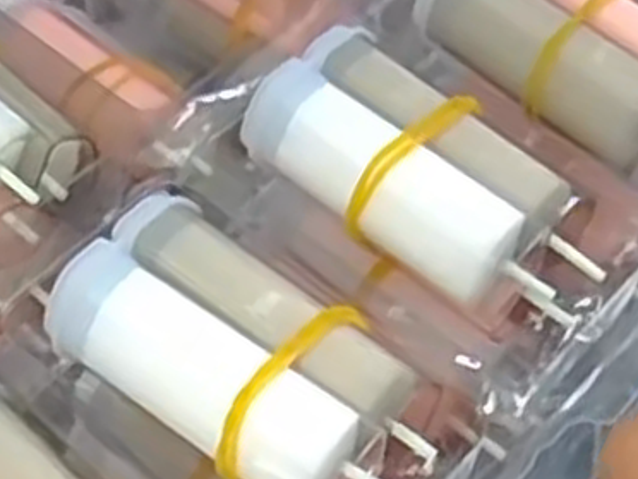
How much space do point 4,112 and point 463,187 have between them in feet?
0.31

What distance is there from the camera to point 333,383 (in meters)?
0.20

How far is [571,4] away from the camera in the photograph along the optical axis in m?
0.25

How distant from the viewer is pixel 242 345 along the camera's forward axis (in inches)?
8.15

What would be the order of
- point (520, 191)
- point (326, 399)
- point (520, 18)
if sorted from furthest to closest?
point (520, 18)
point (520, 191)
point (326, 399)

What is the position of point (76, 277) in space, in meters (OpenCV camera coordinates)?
(-0.043, 0.007, 0.214)

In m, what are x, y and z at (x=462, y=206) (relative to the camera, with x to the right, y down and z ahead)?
(0.027, -0.006, 0.224)

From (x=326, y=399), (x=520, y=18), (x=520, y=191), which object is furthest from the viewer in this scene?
(x=520, y=18)

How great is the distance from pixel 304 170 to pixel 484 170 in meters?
0.04

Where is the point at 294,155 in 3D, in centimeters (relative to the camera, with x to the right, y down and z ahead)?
(-0.5, -1.7, 23.5)

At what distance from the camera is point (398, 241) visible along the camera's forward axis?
0.748 ft

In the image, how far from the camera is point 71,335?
0.705 ft

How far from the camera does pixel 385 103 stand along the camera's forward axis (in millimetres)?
236

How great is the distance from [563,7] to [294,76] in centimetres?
6.1

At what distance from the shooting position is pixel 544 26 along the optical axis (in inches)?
9.75

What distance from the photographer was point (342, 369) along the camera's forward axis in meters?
0.20

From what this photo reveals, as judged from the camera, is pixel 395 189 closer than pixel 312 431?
No

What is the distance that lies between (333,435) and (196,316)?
0.03m

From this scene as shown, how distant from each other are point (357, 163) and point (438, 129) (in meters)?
0.02

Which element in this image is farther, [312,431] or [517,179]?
[517,179]

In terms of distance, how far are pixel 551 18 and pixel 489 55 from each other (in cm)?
1.5

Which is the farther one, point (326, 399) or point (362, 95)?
point (362, 95)

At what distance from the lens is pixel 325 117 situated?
0.23 metres
